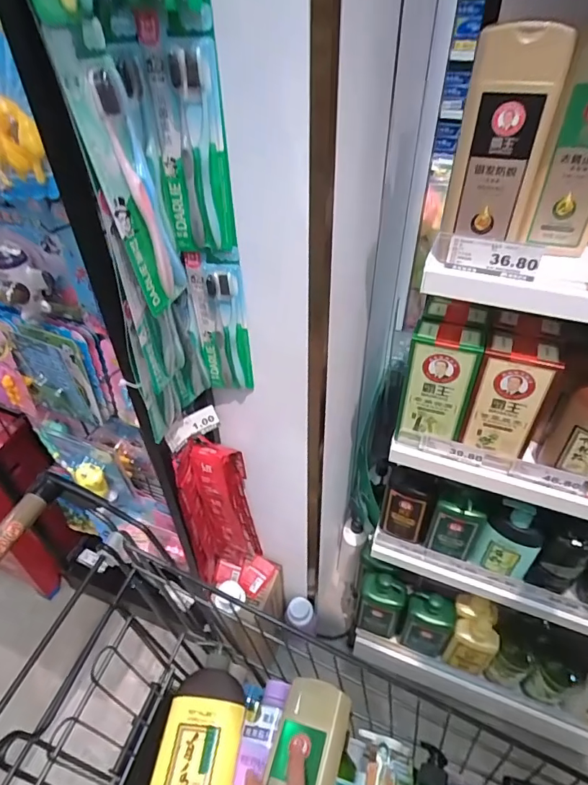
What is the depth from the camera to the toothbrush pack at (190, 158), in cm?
49.0
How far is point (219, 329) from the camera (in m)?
0.634
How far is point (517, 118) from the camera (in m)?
0.416
